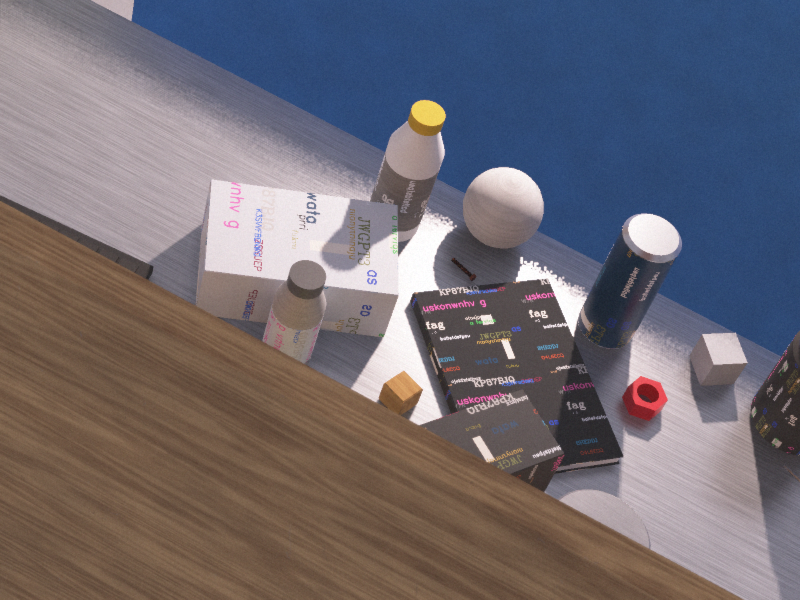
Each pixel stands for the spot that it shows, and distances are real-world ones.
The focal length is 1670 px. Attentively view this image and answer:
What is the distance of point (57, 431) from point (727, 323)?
1355 mm

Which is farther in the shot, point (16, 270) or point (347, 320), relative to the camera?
point (347, 320)

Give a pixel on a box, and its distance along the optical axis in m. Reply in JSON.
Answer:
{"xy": [288, 234], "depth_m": 1.426}

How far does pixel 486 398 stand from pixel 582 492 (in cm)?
21.1

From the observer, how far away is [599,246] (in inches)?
81.16

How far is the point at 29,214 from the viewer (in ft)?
4.72

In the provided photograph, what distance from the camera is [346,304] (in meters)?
1.42

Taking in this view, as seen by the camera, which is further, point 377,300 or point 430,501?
point 377,300

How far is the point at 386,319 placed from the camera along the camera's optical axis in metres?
1.44

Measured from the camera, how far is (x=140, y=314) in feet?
2.40

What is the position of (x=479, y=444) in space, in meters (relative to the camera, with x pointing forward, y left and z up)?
(1.203, -0.057, -0.104)

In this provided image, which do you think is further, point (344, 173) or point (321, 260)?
point (344, 173)

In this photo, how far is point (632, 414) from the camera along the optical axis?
146.6 centimetres

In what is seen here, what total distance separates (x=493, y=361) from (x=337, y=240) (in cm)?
17.2

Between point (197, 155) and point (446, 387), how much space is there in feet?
1.07

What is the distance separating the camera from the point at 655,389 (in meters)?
1.47

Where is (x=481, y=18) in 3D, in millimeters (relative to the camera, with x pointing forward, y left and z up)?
(1903, -93, 320)

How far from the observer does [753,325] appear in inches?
80.21

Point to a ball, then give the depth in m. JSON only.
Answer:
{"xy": [503, 207], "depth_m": 1.497}
